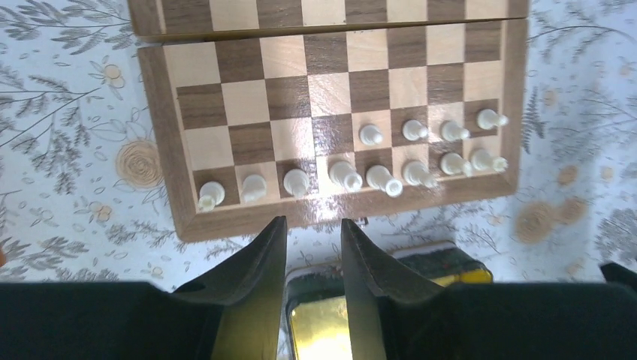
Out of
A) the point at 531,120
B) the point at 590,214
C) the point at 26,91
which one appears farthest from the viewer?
the point at 590,214

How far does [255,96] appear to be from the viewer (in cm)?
23.1

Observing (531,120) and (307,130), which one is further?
(531,120)

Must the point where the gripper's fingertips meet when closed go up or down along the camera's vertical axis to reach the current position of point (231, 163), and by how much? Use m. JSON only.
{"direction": "up", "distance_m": 0.033}

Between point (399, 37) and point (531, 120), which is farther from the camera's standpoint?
point (531, 120)

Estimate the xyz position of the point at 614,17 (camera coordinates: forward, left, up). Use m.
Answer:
(0.286, -0.261, 0.148)

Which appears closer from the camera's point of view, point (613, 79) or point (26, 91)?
point (26, 91)

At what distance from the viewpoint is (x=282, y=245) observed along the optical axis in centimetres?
11.4

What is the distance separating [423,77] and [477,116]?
57 mm

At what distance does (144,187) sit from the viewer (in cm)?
25.9

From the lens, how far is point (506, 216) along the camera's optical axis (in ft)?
1.036

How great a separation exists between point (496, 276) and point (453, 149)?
0.517 ft

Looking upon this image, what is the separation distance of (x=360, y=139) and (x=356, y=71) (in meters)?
0.050

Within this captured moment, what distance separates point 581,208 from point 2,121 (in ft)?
1.682

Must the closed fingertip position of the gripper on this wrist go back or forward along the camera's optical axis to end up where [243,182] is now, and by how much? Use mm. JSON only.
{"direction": "forward", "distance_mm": 93}

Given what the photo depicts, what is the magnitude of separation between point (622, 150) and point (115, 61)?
46.3cm

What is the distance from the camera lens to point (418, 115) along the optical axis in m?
0.253

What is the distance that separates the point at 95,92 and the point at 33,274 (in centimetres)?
15.9

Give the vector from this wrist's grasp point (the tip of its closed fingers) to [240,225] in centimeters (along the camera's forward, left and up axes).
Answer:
(10.3, 6.1, -1.4)

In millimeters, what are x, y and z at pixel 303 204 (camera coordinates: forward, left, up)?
(256, 14, -17)

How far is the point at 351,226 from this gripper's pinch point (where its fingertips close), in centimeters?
2.7

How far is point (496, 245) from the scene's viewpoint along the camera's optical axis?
322 millimetres

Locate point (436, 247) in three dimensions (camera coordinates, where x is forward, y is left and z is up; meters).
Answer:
(0.301, -0.108, -0.061)

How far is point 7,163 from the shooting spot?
0.241 m

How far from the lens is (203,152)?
0.235 m

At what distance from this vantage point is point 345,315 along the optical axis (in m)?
0.250

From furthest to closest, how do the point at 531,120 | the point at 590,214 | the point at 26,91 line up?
the point at 590,214 → the point at 531,120 → the point at 26,91
